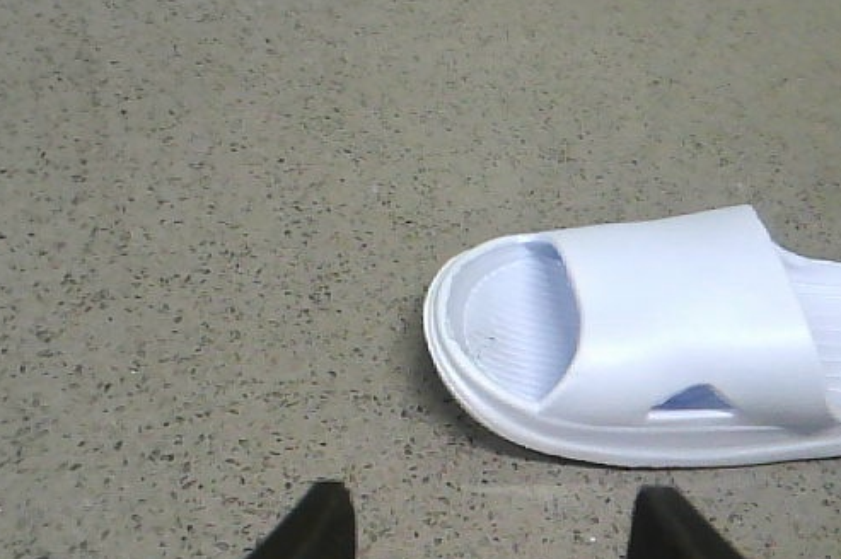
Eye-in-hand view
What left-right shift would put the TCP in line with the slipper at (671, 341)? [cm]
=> 5.8 right
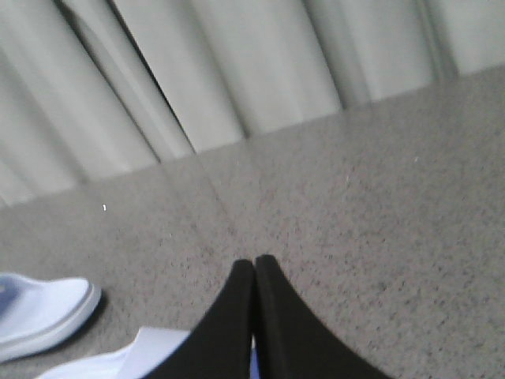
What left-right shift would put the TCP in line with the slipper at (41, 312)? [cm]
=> 20.3 left
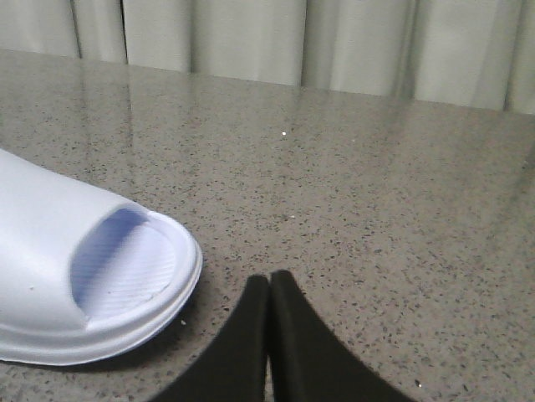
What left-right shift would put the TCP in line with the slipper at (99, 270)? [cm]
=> 7.8 left
